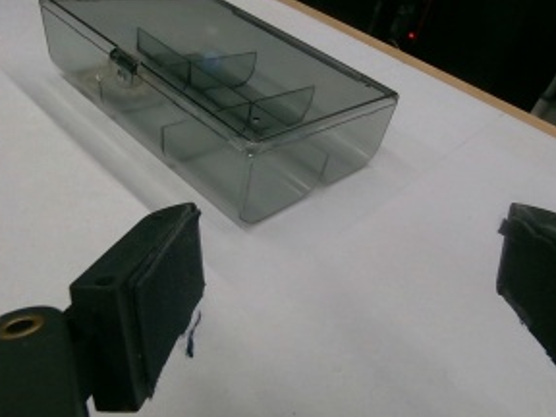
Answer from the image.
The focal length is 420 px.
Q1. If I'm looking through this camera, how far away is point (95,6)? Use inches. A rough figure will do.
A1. roughly 11 inches

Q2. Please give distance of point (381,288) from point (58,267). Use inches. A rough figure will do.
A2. roughly 5 inches

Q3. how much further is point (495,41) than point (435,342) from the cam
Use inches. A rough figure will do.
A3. roughly 52 inches

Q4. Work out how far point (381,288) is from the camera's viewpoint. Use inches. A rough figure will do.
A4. roughly 8 inches

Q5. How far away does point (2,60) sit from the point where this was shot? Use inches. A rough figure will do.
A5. roughly 11 inches

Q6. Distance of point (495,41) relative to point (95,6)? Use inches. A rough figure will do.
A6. roughly 63 inches

